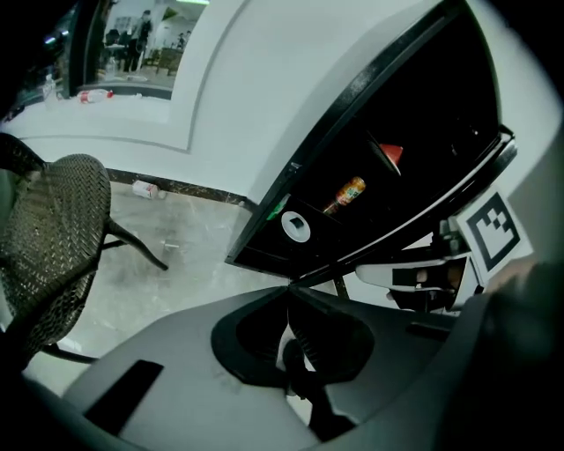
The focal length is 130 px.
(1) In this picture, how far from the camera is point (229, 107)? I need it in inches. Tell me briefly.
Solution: Point (229, 107) appears at a camera distance of 13.7 in.
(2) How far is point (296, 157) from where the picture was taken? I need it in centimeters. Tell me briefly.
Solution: From the lens, point (296, 157) is about 20.3 cm away.
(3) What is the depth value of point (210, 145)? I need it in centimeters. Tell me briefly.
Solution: The estimated depth of point (210, 145) from the camera is 44.8 cm.
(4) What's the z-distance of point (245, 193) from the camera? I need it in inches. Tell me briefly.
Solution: The depth of point (245, 193) is 27.6 in.
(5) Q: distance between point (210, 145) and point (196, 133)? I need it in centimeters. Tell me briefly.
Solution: The distance separating point (210, 145) and point (196, 133) is roughly 7.4 cm.
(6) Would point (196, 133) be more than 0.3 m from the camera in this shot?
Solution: yes
